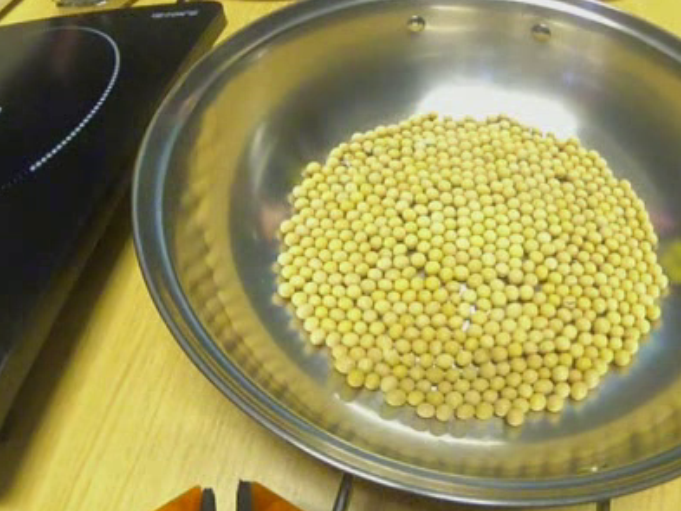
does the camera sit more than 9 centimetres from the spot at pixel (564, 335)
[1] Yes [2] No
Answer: [1] Yes
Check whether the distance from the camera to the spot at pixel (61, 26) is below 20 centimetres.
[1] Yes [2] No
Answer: [2] No
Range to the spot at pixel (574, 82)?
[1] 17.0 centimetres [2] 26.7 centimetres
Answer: [2] 26.7 centimetres
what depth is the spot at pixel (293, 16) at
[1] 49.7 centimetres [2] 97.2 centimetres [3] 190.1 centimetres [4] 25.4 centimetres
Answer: [4] 25.4 centimetres
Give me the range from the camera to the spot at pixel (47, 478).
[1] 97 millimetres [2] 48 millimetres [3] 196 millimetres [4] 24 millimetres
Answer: [3] 196 millimetres
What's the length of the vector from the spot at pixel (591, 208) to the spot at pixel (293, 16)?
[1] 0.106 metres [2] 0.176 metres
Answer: [2] 0.176 metres
